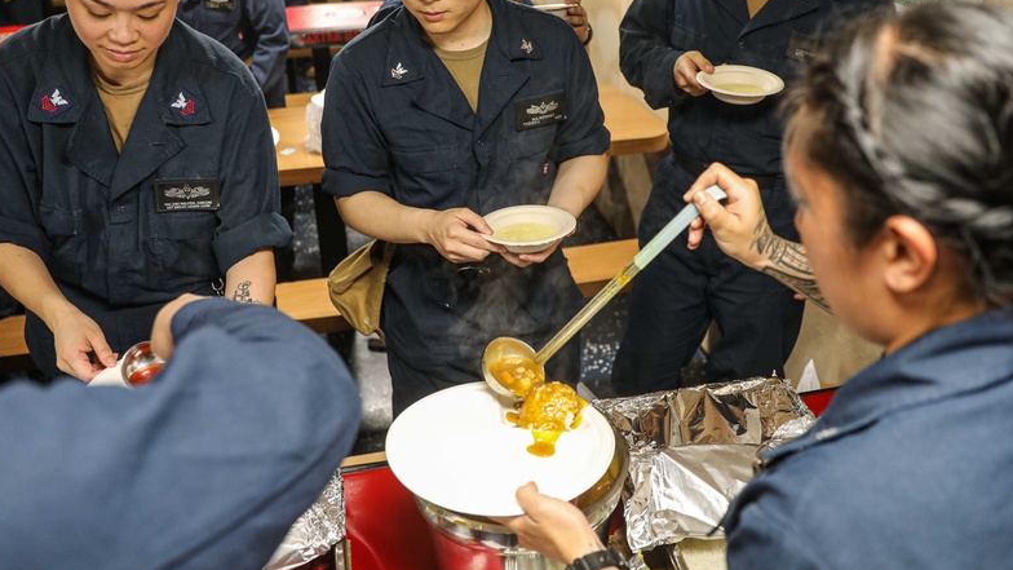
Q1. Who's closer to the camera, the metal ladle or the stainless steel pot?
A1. The stainless steel pot.

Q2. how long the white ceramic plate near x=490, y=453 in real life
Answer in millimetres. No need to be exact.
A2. 256mm.

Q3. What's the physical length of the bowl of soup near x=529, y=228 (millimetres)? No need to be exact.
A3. 135mm.

